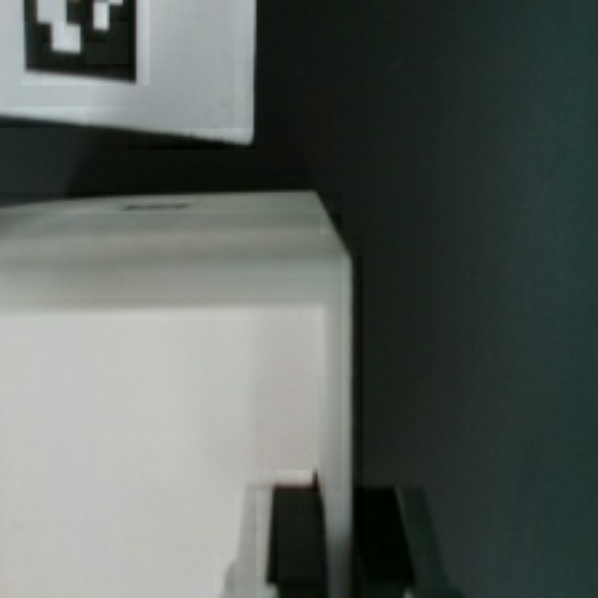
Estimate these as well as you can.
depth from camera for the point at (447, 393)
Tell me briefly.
I'd say 7.6 inches.
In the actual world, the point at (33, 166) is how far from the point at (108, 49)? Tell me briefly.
Around 1.7 inches, point to point.
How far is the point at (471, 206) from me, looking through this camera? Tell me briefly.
The depth is 7.3 inches.
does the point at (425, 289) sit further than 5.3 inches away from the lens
Yes.
